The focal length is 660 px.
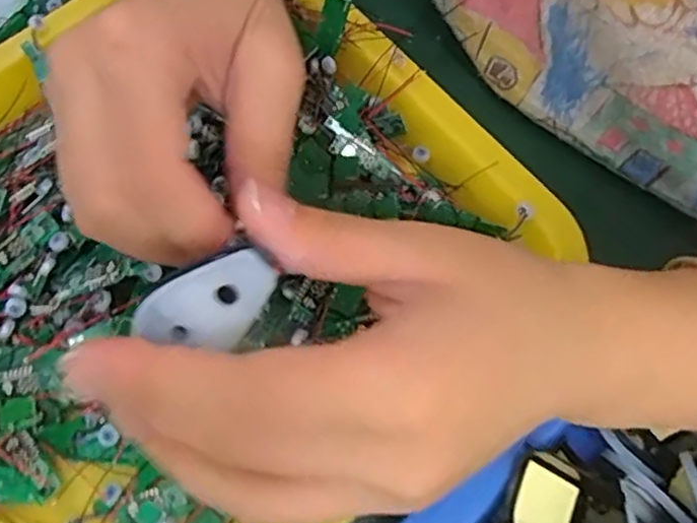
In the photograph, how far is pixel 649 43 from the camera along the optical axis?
23.1 centimetres

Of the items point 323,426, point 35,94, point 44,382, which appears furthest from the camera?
point 35,94

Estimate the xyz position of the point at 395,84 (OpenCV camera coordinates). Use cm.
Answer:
(2.1, -8.3, 29.9)

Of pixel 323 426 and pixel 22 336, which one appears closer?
pixel 323 426

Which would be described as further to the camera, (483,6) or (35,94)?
(35,94)

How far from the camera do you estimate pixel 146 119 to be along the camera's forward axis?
15.2 centimetres

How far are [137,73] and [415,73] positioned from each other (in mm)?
172

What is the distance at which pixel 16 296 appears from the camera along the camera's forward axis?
0.269 meters

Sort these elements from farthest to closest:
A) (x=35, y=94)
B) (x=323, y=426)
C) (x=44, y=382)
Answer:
(x=35, y=94) → (x=44, y=382) → (x=323, y=426)

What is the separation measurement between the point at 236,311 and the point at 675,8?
0.177m

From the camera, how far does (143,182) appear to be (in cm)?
15.5

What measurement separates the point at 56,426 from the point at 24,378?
24 mm

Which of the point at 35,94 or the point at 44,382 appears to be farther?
the point at 35,94

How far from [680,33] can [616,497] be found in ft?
0.538

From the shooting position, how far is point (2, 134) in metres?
0.300

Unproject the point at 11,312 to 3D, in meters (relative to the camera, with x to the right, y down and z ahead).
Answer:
(-0.141, 0.020, 0.270)

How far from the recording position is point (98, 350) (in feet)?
0.484

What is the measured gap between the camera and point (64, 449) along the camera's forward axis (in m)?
0.272

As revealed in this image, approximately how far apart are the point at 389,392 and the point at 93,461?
0.167 metres

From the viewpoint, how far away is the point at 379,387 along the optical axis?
0.503 ft

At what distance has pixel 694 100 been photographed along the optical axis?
0.239 m

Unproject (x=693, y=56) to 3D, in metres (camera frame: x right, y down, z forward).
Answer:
(0.117, -0.071, 0.227)

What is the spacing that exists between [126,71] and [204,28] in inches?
1.01
